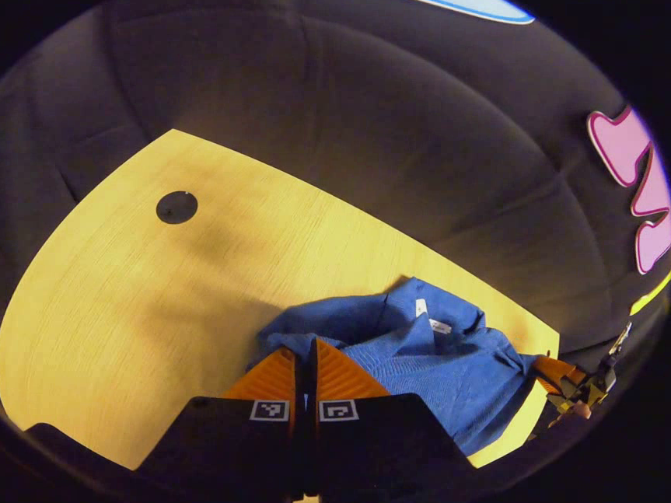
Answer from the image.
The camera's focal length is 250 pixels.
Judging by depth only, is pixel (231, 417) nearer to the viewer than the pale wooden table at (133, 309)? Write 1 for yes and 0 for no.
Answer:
1
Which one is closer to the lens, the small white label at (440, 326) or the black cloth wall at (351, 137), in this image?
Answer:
black cloth wall
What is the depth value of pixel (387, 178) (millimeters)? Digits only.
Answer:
264
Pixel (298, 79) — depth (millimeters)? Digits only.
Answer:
172
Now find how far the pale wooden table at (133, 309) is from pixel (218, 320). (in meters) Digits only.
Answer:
0.097
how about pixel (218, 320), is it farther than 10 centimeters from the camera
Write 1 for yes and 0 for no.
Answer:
1
